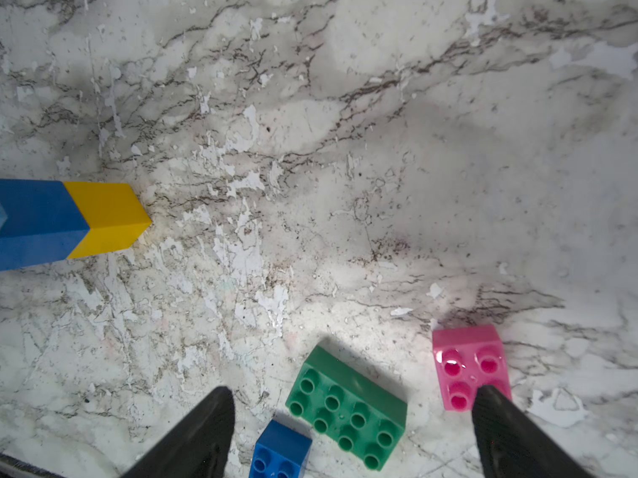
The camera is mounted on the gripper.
**If the green brick at x=348, y=407 tows the yellow brick at x=109, y=205 behind it, which way is the pair heading in the image, right or left?**
Right.

**To push the green brick at x=348, y=407 away from the pink brick at x=469, y=351, which side of the green brick at x=348, y=407 does my hand go on, left or right, from the camera's view?**
Right.

**Of the yellow brick at x=109, y=205 or the pink brick at x=469, y=351, which one would someone be wrong to call the one on the right in this photo?**
The yellow brick.

**If objects in the photo were listed from top to bottom, which of the yellow brick at x=109, y=205 or the green brick at x=348, y=407 would come later?**
The green brick.

